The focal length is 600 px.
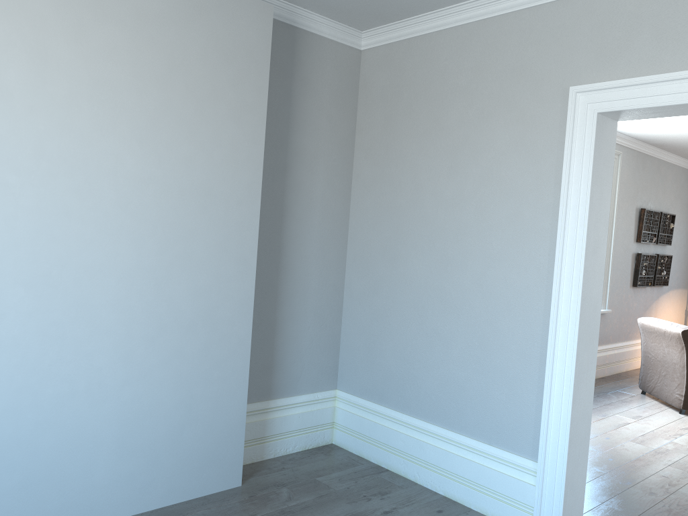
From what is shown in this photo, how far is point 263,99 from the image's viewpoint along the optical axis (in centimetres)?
318

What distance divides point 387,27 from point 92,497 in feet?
10.1

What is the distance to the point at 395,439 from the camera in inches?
142

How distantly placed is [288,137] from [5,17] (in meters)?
1.65

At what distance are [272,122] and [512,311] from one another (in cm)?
176

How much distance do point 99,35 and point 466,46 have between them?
1.93 m

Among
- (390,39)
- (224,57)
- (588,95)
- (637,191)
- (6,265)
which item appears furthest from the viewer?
(637,191)

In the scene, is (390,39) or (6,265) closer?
(6,265)

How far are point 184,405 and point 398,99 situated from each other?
220 centimetres

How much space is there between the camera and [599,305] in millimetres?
2951

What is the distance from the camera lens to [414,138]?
362 cm

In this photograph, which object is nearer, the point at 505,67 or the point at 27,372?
the point at 27,372

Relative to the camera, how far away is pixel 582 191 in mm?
2821

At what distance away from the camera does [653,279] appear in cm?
761

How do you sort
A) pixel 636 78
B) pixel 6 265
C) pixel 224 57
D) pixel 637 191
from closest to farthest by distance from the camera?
pixel 6 265 → pixel 636 78 → pixel 224 57 → pixel 637 191

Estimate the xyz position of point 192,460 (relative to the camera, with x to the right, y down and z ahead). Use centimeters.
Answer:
(-78, 106, 305)

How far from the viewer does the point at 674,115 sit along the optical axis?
272cm

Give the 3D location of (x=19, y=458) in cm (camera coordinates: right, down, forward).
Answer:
(-136, 86, 250)

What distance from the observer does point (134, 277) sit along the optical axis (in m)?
2.77

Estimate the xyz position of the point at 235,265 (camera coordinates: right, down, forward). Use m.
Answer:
(-0.57, 0.06, 3.13)

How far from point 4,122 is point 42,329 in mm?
858

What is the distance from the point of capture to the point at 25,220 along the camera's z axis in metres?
2.44

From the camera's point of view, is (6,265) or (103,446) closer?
(6,265)
